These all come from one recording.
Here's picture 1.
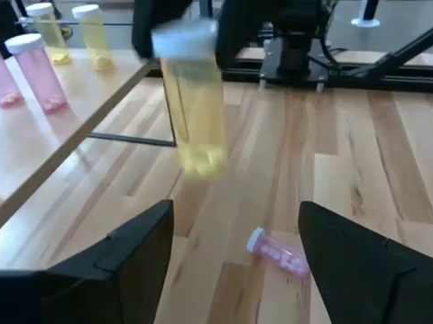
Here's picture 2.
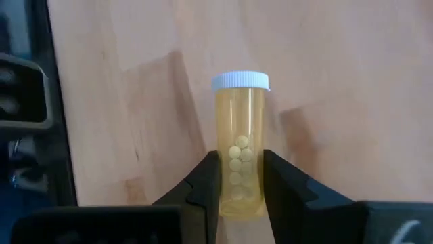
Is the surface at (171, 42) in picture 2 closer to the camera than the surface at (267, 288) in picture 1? Yes.
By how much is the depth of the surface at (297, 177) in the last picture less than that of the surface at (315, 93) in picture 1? 46.6 cm.
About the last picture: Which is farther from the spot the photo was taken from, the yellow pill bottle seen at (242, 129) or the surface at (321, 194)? The yellow pill bottle seen at (242, 129).
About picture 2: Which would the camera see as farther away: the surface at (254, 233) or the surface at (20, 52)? The surface at (20, 52).
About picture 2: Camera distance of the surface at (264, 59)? 11.9 cm.
